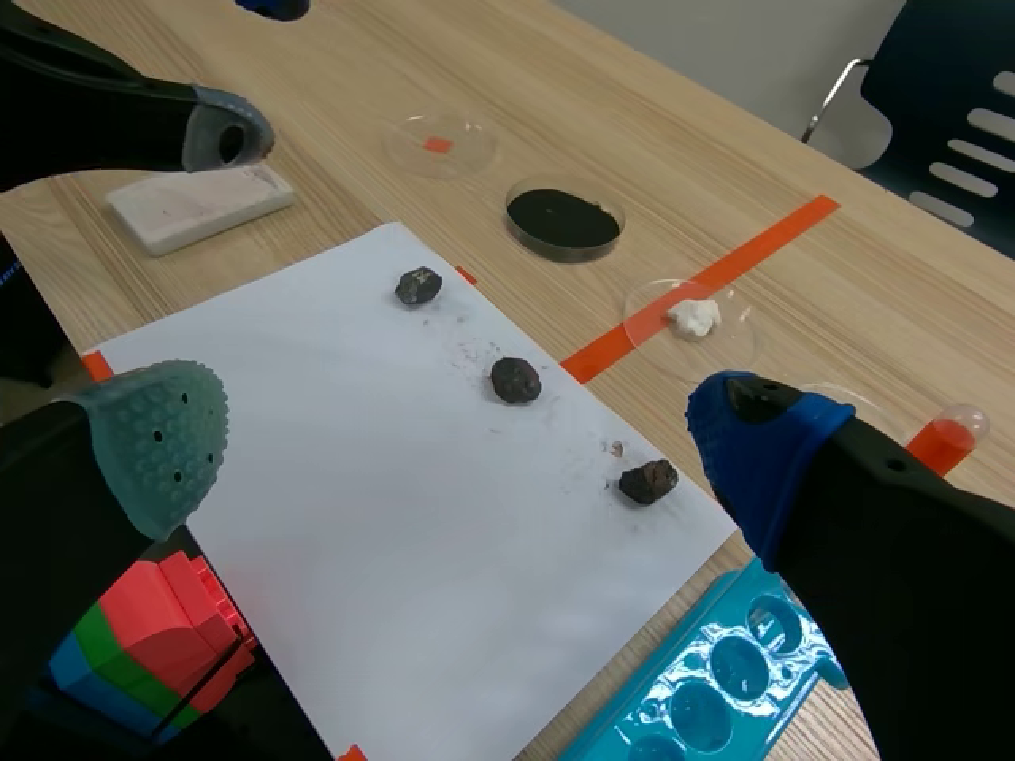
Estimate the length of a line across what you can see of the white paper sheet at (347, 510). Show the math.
Physical size ≈ 21.3 cm
Edges: (246, 615), (521, 333)
Size in pixels = √((521 - 246)² + (615 - 333)²) = 394 px
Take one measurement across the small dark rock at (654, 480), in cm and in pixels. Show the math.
Physical size ≈ 2.7 cm
Edges: (625, 492), (675, 472)
Size in pixels = √((675 - 625)² + (492 - 472)²) = 54 px
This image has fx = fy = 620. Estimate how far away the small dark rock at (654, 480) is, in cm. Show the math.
Distance = focal length × physical size / size in pixels = 620 × 2.7 / 54 = 31.0 cm
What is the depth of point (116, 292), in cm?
36.7
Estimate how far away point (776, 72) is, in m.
1.143
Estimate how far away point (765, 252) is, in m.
0.474
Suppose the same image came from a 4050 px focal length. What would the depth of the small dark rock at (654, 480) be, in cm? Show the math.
Distance = focal length × physical size / size in pixels = 4050 × 2.7 / 54 = 202.5 cm
